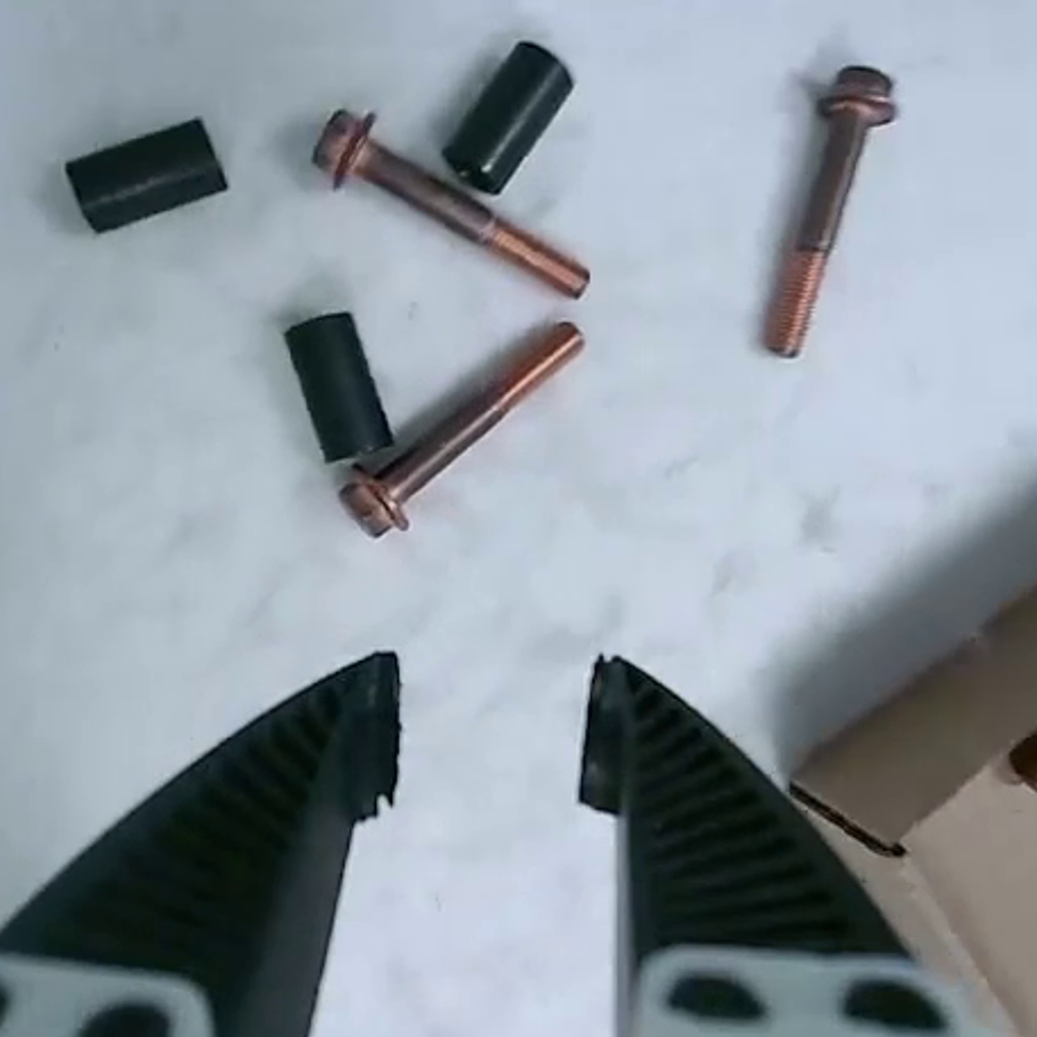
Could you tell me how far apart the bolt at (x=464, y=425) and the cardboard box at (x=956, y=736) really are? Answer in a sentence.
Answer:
The cardboard box lies at a distance from the bolt of about 138 millimeters.
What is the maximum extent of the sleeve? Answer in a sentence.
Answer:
Taking its longest dimension, the sleeve measures about 34 millimeters.
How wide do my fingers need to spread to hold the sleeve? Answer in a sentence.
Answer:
Edge to edge, the sleeve spans 16 millimeters.
